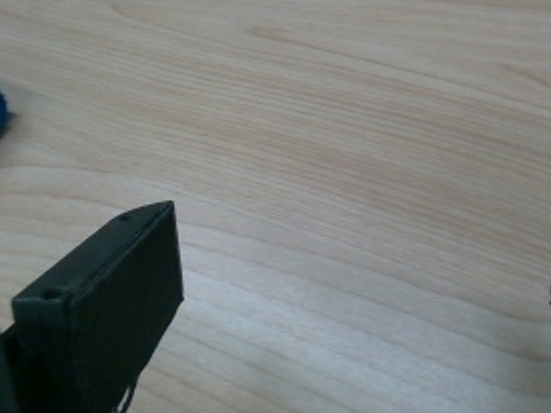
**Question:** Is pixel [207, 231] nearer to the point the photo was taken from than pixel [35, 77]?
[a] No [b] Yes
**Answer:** [b] Yes

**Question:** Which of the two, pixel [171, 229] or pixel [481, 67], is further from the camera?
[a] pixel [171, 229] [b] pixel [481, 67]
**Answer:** [b] pixel [481, 67]

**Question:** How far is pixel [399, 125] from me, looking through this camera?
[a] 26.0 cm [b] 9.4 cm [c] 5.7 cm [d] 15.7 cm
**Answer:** [d] 15.7 cm

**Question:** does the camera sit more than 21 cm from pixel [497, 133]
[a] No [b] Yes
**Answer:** [a] No

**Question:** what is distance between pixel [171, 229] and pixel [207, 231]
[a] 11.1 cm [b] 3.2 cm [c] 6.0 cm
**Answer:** [c] 6.0 cm

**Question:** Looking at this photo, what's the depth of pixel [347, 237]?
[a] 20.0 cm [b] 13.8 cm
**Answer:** [b] 13.8 cm

